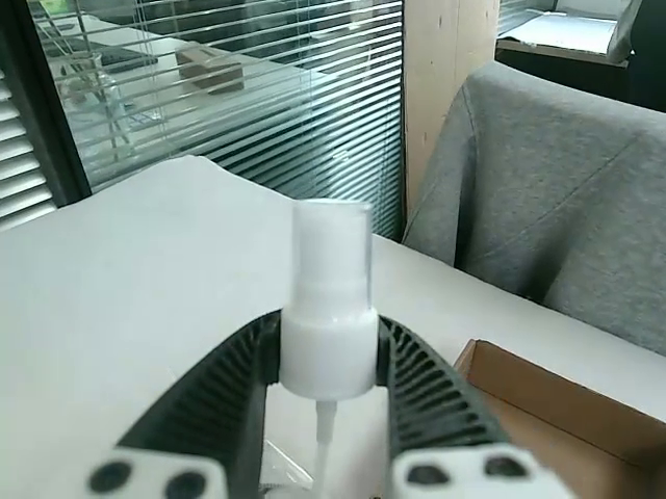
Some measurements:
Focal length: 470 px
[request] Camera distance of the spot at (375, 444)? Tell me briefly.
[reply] It's 38.3 cm away.
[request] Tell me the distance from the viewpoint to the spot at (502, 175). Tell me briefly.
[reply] The camera is 49.3 cm from the spot at (502, 175).
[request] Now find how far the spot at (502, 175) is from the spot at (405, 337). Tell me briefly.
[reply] Approximately 41.3 cm.
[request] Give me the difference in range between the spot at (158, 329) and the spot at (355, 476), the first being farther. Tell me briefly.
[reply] The spot at (158, 329) is farther by 10.9 cm.
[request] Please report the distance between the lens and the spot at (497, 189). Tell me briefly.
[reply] Maybe 50.5 cm.
